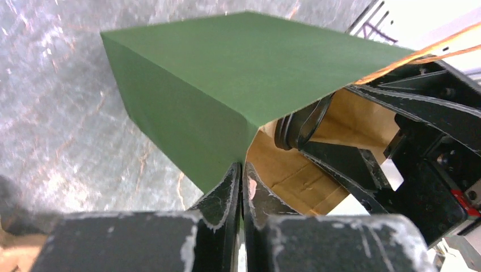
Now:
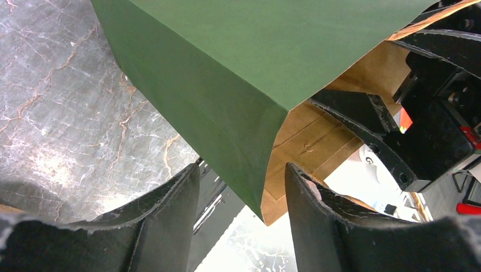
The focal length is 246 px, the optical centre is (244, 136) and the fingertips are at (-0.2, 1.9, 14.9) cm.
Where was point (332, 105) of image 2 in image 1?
[324, 158]
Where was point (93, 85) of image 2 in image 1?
[117, 127]
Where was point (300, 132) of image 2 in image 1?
[298, 171]
